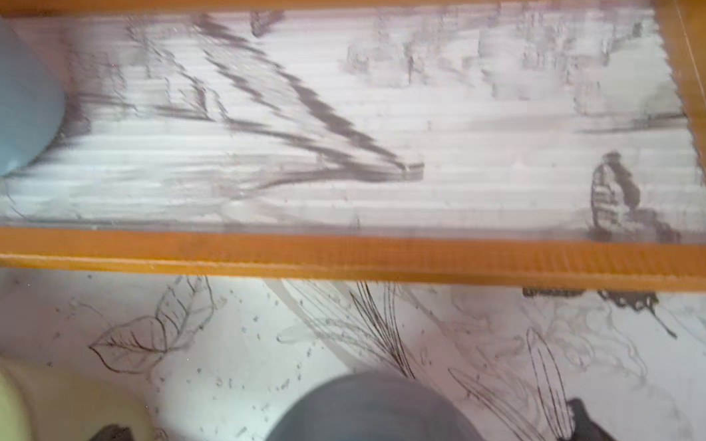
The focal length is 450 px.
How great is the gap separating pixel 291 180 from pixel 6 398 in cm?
15.6

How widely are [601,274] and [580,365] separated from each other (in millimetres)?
41

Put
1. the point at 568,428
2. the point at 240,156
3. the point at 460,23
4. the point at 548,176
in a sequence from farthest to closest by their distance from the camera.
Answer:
the point at 460,23
the point at 240,156
the point at 548,176
the point at 568,428

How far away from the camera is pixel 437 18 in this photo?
0.29 metres

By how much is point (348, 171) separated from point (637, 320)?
157 millimetres

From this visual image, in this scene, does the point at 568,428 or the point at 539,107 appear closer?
the point at 568,428

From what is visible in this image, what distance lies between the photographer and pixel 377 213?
244 millimetres

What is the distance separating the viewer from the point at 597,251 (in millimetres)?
207

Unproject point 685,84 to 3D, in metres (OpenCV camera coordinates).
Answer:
(0.185, -0.071, 0.249)

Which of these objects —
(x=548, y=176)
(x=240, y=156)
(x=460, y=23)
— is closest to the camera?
(x=548, y=176)

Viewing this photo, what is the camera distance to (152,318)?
0.23 m

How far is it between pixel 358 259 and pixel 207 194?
9.9 cm

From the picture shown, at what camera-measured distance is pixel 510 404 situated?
20.5cm

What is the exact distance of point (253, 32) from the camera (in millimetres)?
301

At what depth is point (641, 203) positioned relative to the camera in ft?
0.77

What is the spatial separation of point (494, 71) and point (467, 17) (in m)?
0.04

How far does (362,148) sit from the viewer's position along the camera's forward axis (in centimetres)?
26.0

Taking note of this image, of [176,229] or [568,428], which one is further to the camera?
[176,229]

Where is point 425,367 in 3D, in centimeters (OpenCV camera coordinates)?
(3.4, 6.3, 21.4)

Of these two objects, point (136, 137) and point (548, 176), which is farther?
point (136, 137)

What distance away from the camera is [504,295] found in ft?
0.73

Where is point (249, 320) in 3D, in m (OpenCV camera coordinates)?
(-0.053, 0.046, 0.229)

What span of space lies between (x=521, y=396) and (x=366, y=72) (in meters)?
0.19
